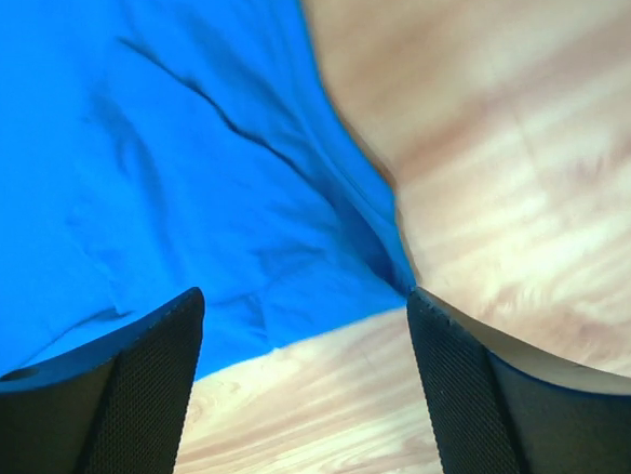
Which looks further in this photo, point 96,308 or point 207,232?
point 96,308

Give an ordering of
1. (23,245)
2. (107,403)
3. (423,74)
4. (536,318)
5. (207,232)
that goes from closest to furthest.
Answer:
1. (107,403)
2. (423,74)
3. (536,318)
4. (207,232)
5. (23,245)

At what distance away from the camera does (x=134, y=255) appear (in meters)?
0.30

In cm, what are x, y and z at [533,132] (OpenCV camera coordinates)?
(11.2, -5.4, 21.5)

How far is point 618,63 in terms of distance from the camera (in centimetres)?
19.7

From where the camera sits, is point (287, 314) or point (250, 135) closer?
point (250, 135)

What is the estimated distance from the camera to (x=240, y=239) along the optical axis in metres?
0.27

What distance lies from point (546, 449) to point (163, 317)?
0.297 ft

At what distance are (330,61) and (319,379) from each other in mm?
212

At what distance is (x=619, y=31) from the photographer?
193 mm

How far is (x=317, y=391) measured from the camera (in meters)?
0.31

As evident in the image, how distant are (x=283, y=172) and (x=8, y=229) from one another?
0.812 ft

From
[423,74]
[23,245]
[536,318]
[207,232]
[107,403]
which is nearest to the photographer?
[107,403]

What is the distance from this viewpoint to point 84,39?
10.18 inches

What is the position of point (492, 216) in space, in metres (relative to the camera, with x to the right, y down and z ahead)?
(0.098, -0.011, 0.234)

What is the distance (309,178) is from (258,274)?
75mm

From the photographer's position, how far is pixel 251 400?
32.6 centimetres

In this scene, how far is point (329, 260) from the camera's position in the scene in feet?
0.85

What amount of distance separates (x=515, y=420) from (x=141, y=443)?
7.9 centimetres

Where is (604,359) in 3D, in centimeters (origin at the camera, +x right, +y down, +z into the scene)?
(16.9, 7.2, 24.3)

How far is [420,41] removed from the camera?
215 mm

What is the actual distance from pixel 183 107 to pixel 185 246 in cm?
9.2

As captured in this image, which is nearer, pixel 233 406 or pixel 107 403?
pixel 107 403
